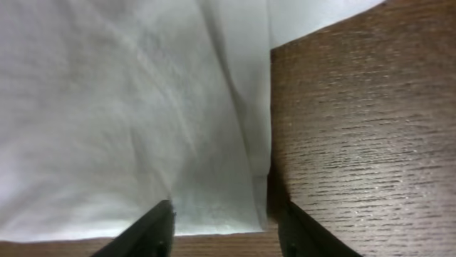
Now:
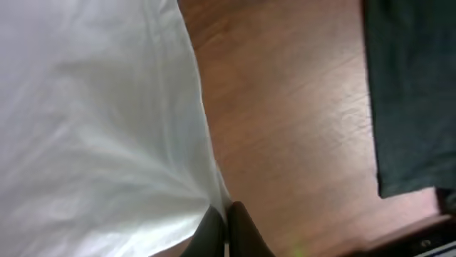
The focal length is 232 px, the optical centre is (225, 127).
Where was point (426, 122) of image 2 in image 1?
out of view
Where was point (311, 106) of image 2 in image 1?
out of view
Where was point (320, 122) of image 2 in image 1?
out of view
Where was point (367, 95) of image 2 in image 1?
out of view
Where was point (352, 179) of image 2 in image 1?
out of view
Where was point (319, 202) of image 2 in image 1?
out of view
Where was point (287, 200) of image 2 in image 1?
out of view
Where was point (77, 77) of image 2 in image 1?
out of view
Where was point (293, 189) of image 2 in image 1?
out of view
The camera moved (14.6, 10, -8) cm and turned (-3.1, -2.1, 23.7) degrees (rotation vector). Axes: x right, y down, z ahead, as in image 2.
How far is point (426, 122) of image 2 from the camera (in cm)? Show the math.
Match in image 1: out of view, so can't triangulate
Depth by eye ≈ 21.3 cm
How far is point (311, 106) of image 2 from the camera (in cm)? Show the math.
Match in image 1: out of view, so can't triangulate
Depth by eye ≈ 20.9 cm
